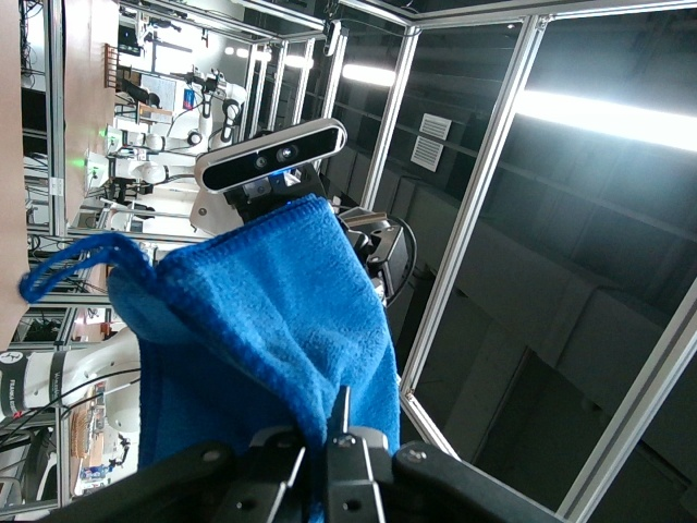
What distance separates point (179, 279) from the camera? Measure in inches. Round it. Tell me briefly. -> From the lens, point (179, 279) is about 4 inches away.
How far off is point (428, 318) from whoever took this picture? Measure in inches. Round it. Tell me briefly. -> The camera depth at point (428, 318) is 51 inches.
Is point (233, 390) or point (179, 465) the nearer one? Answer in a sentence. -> Of point (233, 390) and point (179, 465), the lower depth value goes to point (179, 465).
